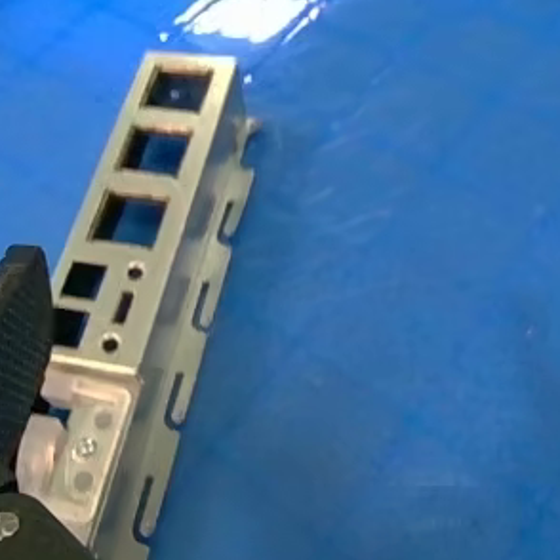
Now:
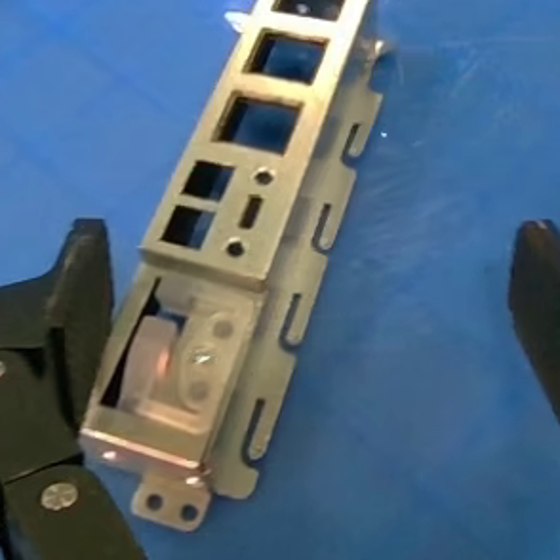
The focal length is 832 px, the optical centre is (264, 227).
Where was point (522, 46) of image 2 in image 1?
[389, 103]
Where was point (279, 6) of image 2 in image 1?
[147, 101]
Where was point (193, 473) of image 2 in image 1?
out of view
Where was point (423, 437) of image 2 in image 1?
[317, 486]
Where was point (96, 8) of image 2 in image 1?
out of view
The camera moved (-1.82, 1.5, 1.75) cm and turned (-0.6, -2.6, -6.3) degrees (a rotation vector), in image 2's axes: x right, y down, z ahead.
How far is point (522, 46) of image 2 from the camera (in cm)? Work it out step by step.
Same point in image 1: (389, 103)
Lens distortion: small
With the camera's turn undone = (389, 103) rotated by (0.6, 2.6, 6.3) degrees = (442, 110)
Parallax in x = 442 - 522 = -80 px
Pixels from centre = 442 - 264 = 178 px
Depth = (focal length · move right - pixels from centre · move ahead) / parallax = (832 · (-1.82) - 178 · 1.75) / (-80) = (-1514.24 - 311.5) / (-80) = -1825.74 / (-80) = 22.8 cm
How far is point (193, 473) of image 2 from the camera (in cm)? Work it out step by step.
Same point in image 1: out of view, so can't triangulate
Depth by eye ≈ 15.1 cm
